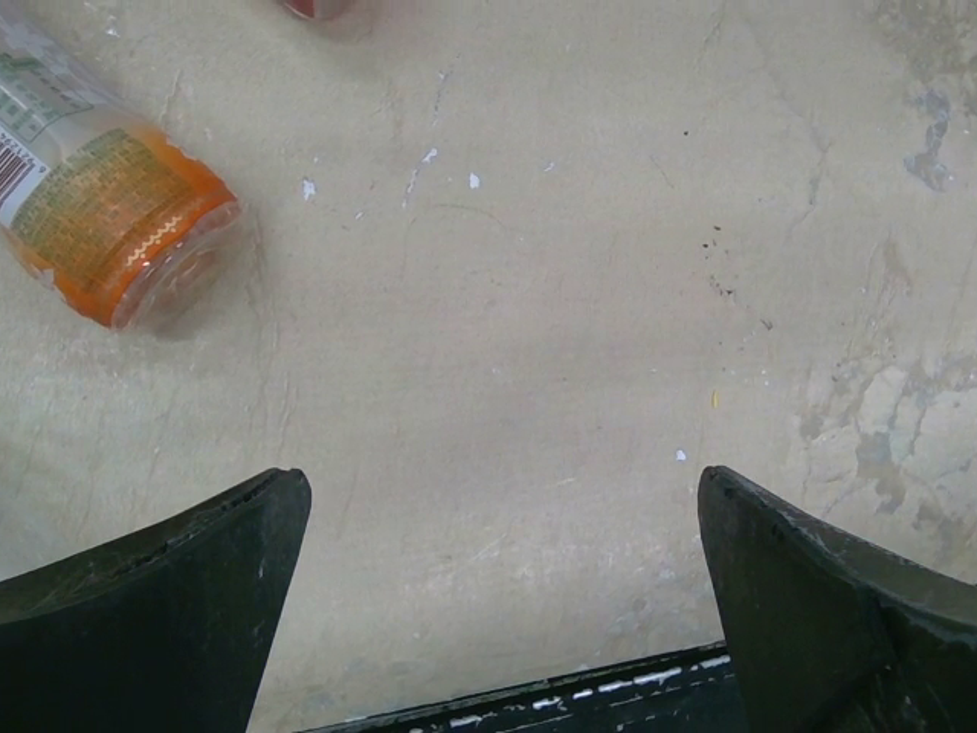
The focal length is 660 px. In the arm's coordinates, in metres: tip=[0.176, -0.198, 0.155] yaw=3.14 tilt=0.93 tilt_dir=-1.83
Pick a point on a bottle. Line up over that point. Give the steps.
Bottle: pixel (116, 213)
Where the gripper would land: (408, 441)
Offset right in the image ≈ -0.098 m
Offset up in the image ≈ 0.073 m
Image right, in the arm's axes = (cos(yaw), sin(yaw)) = (cos(3.14), sin(3.14)) = (-1.000, 0.002)
Image up, in the arm's axes = (-sin(yaw), cos(yaw)) = (-0.002, -1.000)
Move = offset right × image right + offset up × image up = -0.098 × (-1.000, 0.002) + 0.073 × (-0.002, -1.000) = (0.098, -0.073) m
Target = tip + move = (0.176, -0.198) + (0.098, -0.073) = (0.274, -0.271) m
Distance to move = √(0.098² + (-0.073)²) = 0.122 m
Lined up to begin with (within 0.02 m)? 0.122 ≥ 0.02, so no
